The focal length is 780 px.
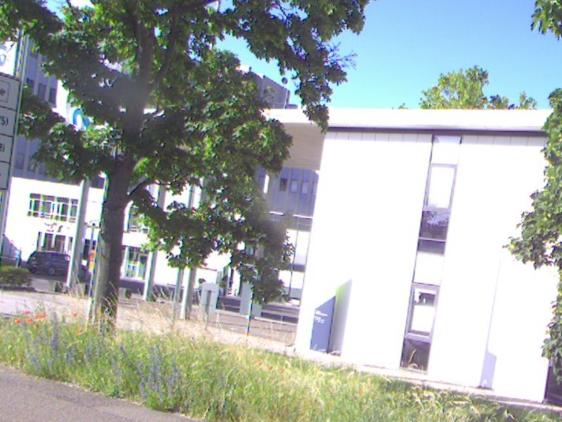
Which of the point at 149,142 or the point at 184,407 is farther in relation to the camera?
the point at 149,142

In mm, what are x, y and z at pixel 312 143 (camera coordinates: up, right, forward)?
(2605, 1376, 32971)

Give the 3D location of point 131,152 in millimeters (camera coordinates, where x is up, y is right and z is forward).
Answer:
(974, -2645, 15847)

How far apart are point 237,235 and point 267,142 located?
2.99 m

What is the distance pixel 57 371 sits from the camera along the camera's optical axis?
35.3 feet

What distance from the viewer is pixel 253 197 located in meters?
18.7

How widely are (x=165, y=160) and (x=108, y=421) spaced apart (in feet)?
29.5

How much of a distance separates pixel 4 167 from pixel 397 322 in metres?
14.6

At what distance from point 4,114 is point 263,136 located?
159 inches

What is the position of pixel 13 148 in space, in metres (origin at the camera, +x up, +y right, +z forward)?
(0.90, -4.20, 14.42)

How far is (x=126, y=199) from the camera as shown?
54.7ft

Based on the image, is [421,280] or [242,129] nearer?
[242,129]

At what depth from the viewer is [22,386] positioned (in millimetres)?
9977

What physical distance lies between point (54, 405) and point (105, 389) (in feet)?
3.60

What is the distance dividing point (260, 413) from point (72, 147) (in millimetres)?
8888

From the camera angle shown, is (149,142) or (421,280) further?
(421,280)

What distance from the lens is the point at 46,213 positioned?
290 feet

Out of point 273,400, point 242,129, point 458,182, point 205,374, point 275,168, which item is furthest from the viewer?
point 458,182

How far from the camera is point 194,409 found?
29.6ft

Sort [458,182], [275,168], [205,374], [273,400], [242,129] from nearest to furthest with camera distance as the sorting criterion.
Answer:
[273,400] → [205,374] → [242,129] → [275,168] → [458,182]

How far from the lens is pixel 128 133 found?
15909 mm

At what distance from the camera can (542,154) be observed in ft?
20.7

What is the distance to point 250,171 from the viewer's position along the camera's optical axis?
17.5 meters
